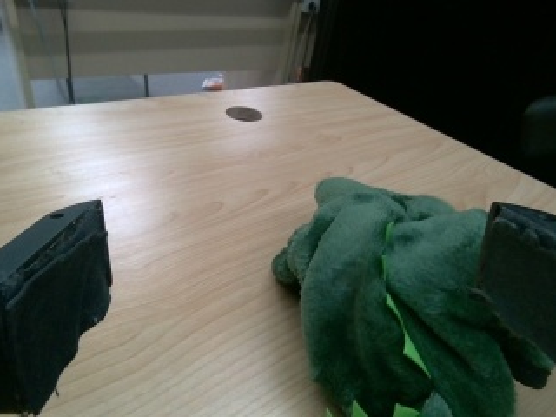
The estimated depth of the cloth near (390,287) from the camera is 6.7 inches.
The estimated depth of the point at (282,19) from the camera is 69.8 inches.
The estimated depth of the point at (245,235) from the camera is 11.8 inches.
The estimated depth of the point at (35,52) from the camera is 50.6 inches.
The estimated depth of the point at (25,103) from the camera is 54.7 inches.
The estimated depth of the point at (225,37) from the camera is 65.2 inches.
